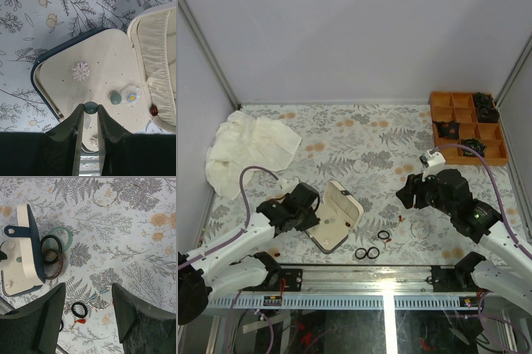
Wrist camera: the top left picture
Is the width of the green stud at column 91, row 107 above 1.3 inches?
A: No
B: Yes
A

